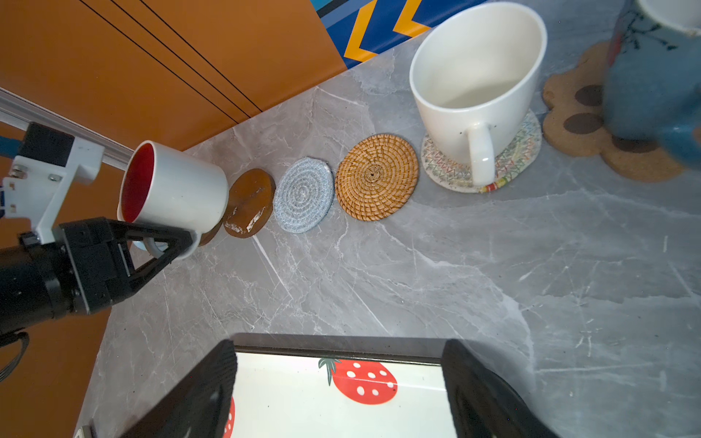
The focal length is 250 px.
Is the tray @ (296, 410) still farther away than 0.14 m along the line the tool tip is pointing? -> No.
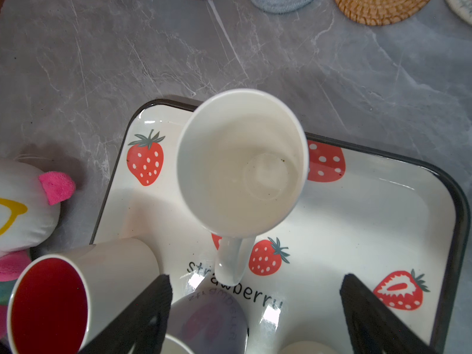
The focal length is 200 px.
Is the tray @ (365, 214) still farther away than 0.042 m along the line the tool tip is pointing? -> Yes.
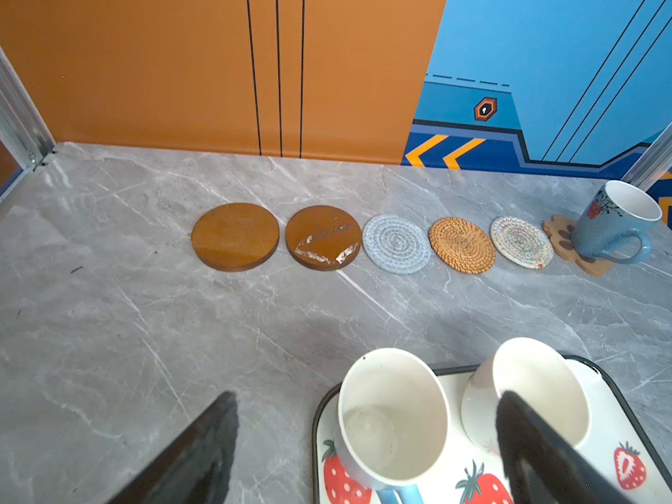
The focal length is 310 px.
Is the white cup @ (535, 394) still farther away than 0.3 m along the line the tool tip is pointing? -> No.
